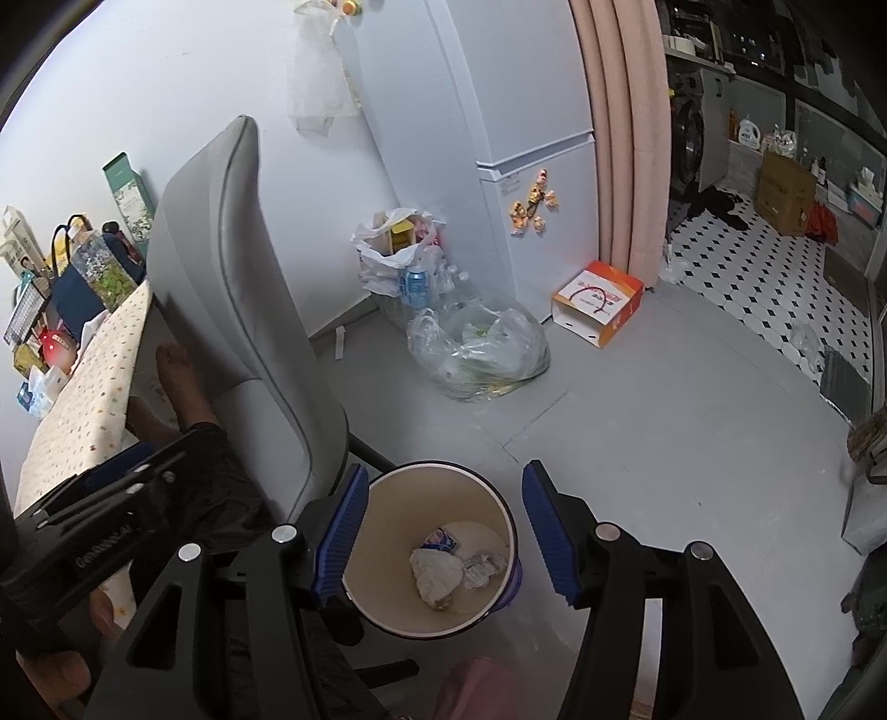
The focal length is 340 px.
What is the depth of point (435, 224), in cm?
99.0
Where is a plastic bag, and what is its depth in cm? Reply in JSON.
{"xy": [482, 348], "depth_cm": 86.5}
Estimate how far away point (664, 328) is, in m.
0.969
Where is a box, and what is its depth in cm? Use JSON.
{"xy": [592, 306], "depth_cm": 96.4}
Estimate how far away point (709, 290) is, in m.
1.011
